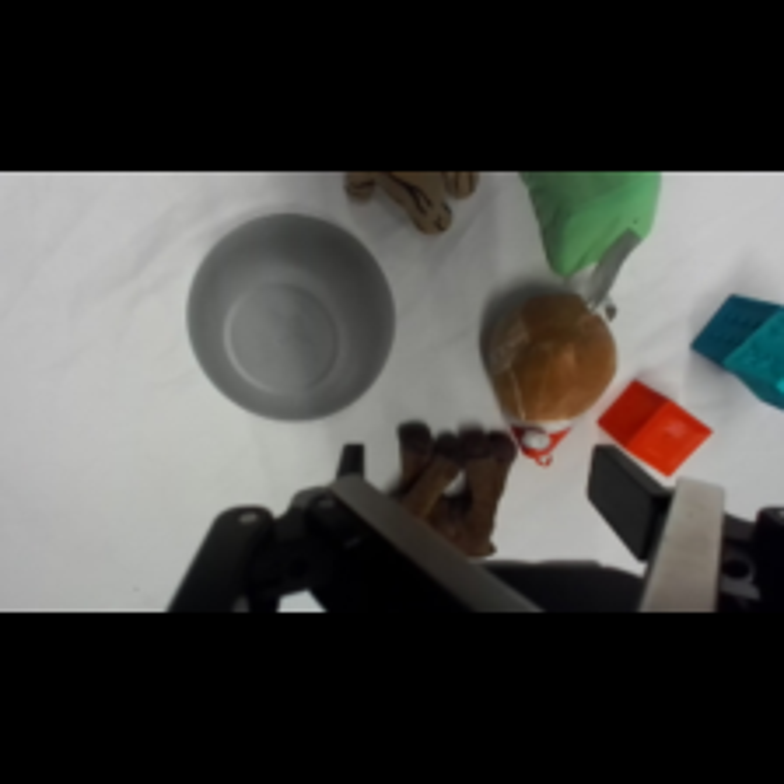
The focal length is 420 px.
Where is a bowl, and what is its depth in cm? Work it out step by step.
Location: (292, 316)
Edge pixels: (190, 316), (393, 316)
Size in the image = 393 - 190 = 203 px
True size ~ 15.2 cm
Distance = focal length * true size / size in the image = 420 * 15.2 / 203 = 31.4 cm
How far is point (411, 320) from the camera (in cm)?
37.0
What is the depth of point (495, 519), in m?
0.415
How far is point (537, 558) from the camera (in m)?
0.470
